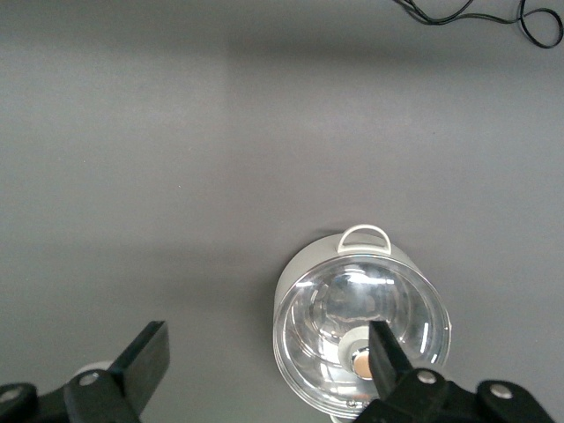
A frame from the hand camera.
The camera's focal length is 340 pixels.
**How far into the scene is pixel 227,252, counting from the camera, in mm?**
581 mm

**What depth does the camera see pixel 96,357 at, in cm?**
61.6 cm

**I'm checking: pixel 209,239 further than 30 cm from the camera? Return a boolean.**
True

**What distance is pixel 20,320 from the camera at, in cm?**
60.7 cm

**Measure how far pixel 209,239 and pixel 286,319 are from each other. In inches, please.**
7.7 in

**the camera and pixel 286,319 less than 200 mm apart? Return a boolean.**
False

